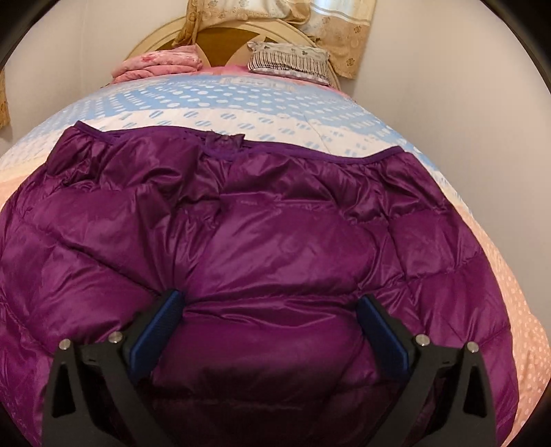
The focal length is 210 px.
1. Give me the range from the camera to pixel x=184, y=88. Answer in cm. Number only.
51.4
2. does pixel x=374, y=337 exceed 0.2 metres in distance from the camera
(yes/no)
No.
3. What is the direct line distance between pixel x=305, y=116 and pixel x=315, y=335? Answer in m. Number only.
0.462
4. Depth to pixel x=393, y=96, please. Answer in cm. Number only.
132.6
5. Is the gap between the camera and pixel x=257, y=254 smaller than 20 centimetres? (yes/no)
Yes.
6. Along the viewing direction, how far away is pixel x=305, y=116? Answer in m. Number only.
0.419
